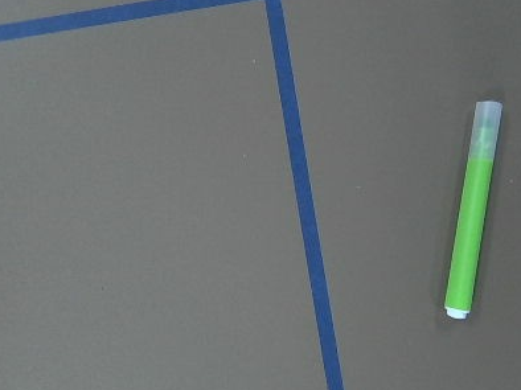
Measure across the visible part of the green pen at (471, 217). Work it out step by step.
Real size ≈ 13.5 cm
Opposite edges: (455, 319), (490, 101)
Size in pixels = √((490 - 455)² + (319 - 101)²) = 221 px
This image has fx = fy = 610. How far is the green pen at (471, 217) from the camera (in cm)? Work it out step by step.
Depth = focal length × real size / size in pixels = 610 × 13.5 / 221 = 37.3 cm
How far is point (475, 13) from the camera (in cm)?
38.4
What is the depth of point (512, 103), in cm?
38.6
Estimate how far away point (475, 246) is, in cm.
37.7
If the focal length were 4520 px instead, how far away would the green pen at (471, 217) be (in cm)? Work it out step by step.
Depth = focal length × real size / size in pixels = 4520 × 13.5 / 221 = 276.1 cm
